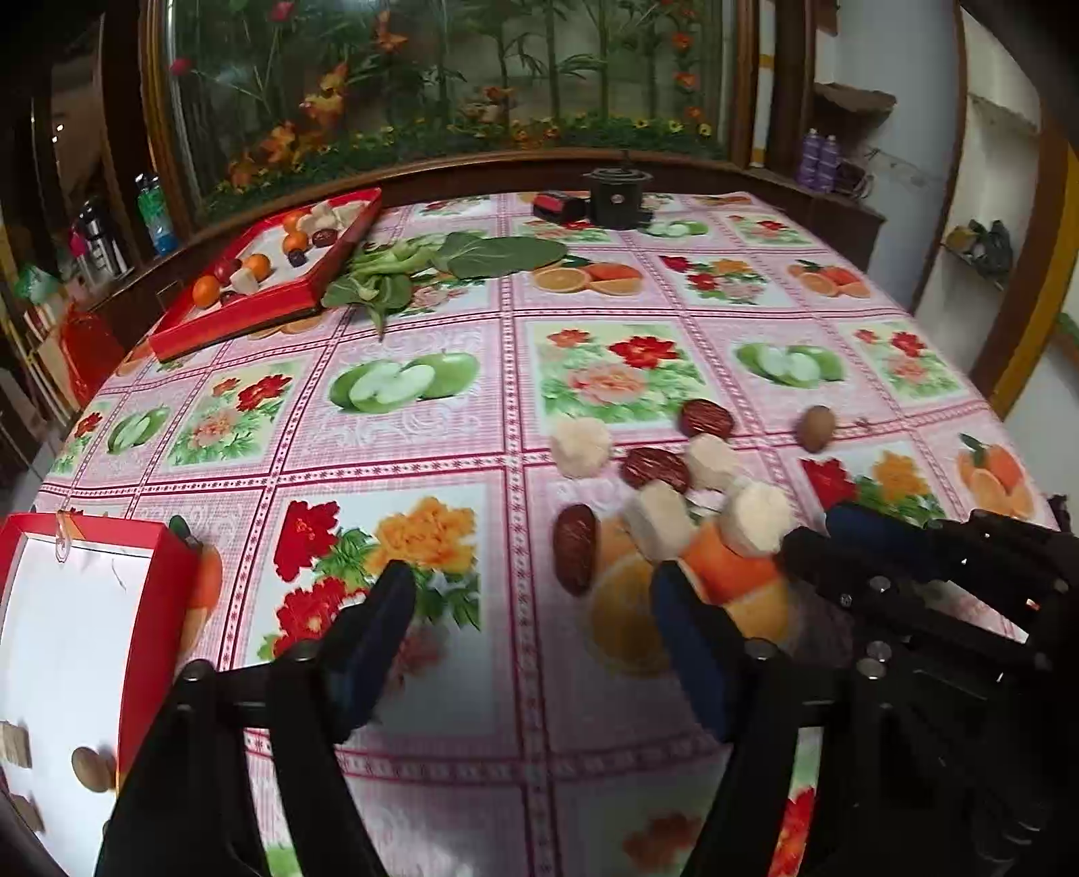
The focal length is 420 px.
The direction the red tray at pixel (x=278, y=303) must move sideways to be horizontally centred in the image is right.
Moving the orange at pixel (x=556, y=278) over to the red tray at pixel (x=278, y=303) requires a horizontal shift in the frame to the left.
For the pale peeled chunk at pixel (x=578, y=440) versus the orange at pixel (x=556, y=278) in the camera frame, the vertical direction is down.
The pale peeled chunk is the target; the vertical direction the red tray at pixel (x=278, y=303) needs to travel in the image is down.
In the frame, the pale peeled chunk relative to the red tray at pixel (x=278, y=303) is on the right.
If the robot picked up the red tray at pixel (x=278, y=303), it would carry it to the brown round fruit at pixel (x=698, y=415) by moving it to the right in the frame.
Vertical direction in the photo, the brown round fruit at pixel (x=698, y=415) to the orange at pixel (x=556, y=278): up.
